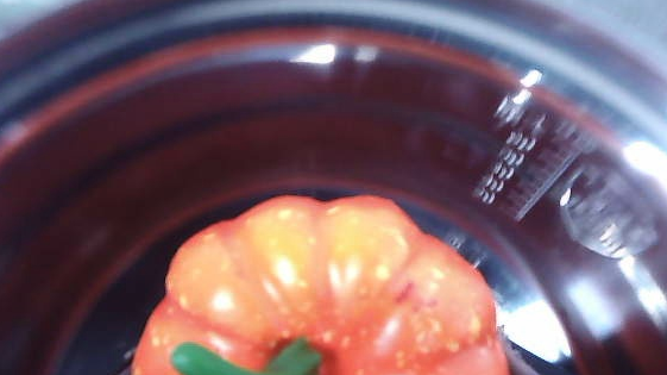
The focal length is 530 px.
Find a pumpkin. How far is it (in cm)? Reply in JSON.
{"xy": [328, 354], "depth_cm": 10.3}
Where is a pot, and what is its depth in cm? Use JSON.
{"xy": [294, 92], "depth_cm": 16.9}
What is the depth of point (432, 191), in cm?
18.9
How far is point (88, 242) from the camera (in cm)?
17.7
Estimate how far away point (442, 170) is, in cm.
18.2
